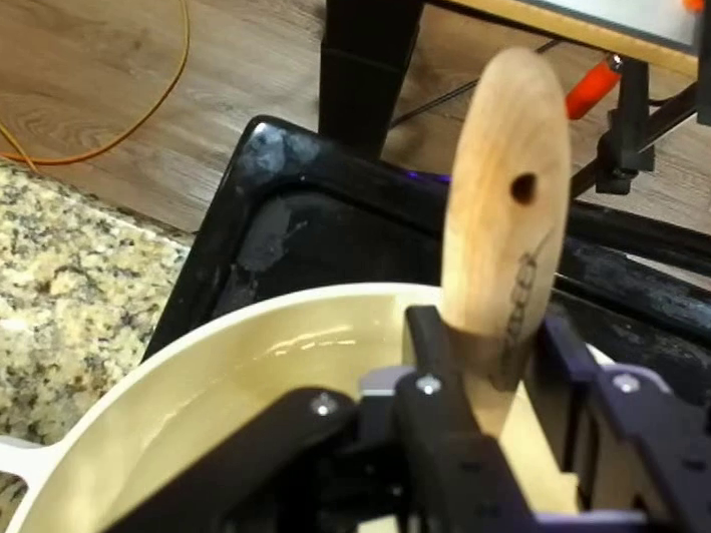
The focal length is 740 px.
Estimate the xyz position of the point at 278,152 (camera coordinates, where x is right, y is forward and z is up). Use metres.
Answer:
(-0.038, 0.360, 0.055)

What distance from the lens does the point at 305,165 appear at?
360mm

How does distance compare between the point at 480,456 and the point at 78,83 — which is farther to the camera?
the point at 78,83

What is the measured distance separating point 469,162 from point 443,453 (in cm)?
6.6

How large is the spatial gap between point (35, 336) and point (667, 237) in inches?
14.56

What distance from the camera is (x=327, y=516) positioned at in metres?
0.12

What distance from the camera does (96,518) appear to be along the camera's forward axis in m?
0.24

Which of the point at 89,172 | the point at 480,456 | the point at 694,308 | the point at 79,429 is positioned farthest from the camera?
the point at 89,172

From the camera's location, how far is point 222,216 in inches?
13.90

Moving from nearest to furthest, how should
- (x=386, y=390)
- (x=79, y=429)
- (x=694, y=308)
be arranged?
(x=386, y=390) < (x=79, y=429) < (x=694, y=308)

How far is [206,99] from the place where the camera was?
1320mm

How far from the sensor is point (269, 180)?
35.7cm

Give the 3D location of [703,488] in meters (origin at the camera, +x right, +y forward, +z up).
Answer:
(0.044, 0.092, -0.028)

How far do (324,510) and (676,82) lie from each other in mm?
489

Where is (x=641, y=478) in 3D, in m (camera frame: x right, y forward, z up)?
(0.038, 0.098, -0.029)

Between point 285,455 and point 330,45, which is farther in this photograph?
point 330,45

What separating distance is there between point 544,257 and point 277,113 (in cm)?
122.3

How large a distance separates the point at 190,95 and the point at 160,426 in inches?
45.46

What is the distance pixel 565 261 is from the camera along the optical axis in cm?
36.2

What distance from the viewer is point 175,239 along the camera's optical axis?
0.41 meters

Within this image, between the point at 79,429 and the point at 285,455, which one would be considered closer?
the point at 285,455

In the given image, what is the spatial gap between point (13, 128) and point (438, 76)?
2.487ft

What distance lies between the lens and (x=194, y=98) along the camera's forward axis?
1317 millimetres
